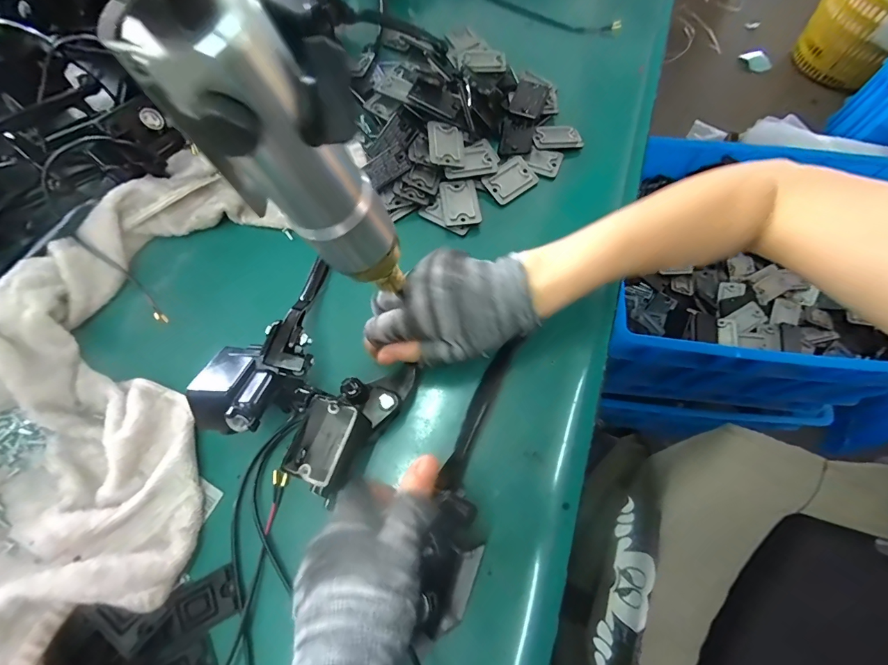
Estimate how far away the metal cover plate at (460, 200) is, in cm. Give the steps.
Edge pixels: (458, 180), (464, 225)
Actual size ~ 4.4 cm
Size in the image = sqrt((464 - 458)**2 + (225 - 180)**2) = 45 px
Focal length ~ 400 px
Depth = focal length * actual size / size in the image = 400 * 4.4 / 45 = 39.1 cm
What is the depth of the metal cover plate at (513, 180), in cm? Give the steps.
Edge pixels: (490, 194), (529, 166)
Actual size ~ 4.9 cm
Size in the image = sqrt((529 - 490)**2 + (194 - 166)**2) = 48 px
Depth = focal length * actual size / size in the image = 400 * 4.9 / 48 = 40.8 cm
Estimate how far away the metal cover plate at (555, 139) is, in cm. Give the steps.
Edge pixels: (533, 138), (581, 137)
Actual size ~ 5.2 cm
Size in the image = sqrt((581 - 533)**2 + (138 - 137)**2) = 48 px
Depth = focal length * actual size / size in the image = 400 * 5.2 / 48 = 43.3 cm
